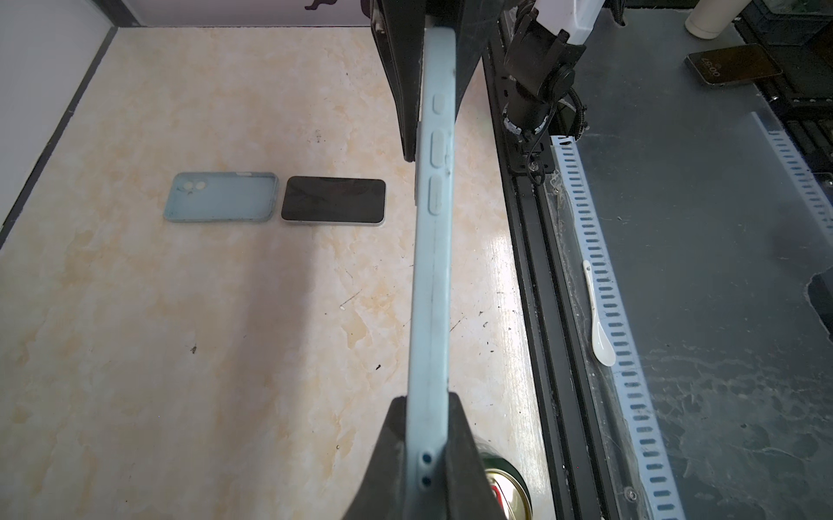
Prompt: How wide is the bare dark phone at column 333, row 199 from the gripper's point of view?
Response: 6.8 centimetres

Prompt: Kindly provide the distance between the bare dark phone at column 333, row 199 and the empty blue case at column 221, row 198.
Response: 16.7 centimetres

Prompt: Looking at this photo, what's the depth of the bare dark phone at column 333, row 199?
Response: 42.6 centimetres

Prompt: Need depth of the pale blue phone case at column 432, row 269 from the camera.
Response: 7.7 centimetres

